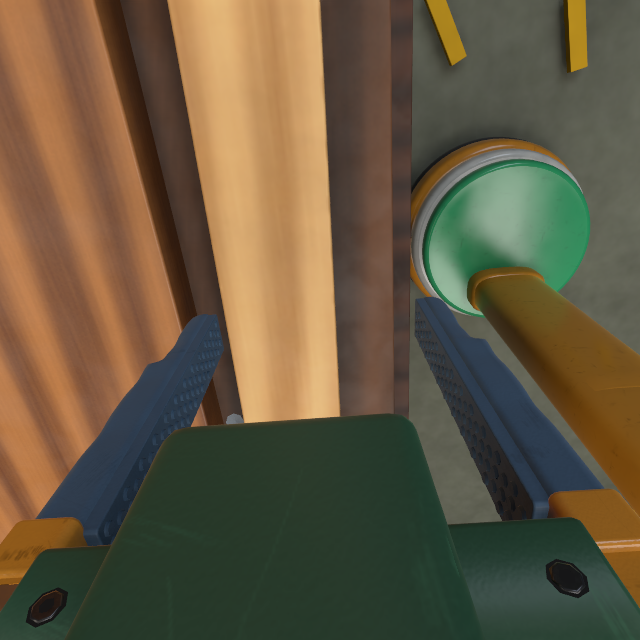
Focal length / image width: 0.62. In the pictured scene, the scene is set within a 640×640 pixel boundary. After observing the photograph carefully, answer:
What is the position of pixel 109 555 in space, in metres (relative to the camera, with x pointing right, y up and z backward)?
(-0.019, -0.021, -0.036)

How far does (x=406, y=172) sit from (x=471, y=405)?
1.007ft

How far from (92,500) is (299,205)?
0.208 metres

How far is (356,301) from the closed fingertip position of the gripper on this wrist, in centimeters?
14.9

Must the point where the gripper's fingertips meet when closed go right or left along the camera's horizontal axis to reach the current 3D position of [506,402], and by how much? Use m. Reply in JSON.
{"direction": "right", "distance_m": 0.047}

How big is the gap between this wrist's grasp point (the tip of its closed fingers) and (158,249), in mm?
149

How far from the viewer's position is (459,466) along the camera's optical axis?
143.2cm

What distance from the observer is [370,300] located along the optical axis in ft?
1.029

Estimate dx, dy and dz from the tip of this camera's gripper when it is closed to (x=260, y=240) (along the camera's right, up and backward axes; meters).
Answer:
(-0.038, 0.054, -0.098)

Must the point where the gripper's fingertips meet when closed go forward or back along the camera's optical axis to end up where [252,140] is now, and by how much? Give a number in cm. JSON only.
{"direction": "forward", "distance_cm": 7.1}

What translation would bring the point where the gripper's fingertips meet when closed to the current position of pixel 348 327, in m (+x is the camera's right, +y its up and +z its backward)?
(0.024, -0.004, -0.156)

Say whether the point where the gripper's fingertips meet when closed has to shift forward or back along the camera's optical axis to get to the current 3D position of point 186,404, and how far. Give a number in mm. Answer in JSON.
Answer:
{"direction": "back", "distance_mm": 45}

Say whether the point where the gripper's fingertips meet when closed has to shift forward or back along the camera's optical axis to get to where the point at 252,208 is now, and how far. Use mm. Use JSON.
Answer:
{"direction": "forward", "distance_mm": 89}

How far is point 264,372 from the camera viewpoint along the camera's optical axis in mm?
312

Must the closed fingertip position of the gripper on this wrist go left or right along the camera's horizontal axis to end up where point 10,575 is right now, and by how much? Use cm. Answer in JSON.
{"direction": "left", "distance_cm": 4.9}

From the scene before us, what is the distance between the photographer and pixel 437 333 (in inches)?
5.31

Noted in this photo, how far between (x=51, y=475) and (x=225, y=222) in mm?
284

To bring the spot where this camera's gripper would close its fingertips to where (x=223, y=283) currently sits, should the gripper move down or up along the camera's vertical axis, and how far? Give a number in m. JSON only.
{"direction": "up", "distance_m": 0.027}

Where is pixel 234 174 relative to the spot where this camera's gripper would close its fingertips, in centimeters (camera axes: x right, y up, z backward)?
(-5.1, 9.1, -8.0)

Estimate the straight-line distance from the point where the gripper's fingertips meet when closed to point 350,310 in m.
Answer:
0.152
